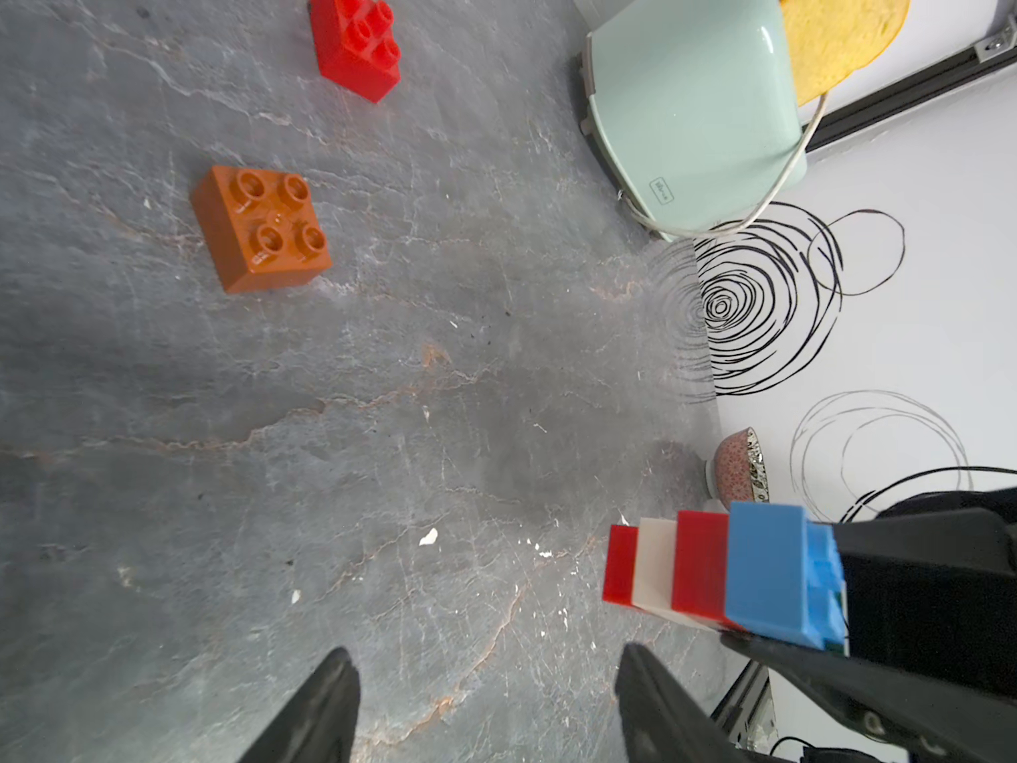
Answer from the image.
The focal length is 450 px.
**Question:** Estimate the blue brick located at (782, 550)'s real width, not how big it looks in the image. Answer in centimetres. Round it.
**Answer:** 3 centimetres

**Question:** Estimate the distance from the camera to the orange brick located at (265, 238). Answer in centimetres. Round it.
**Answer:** 15 centimetres

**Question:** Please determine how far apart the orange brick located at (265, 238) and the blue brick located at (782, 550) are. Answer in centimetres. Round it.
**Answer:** 18 centimetres

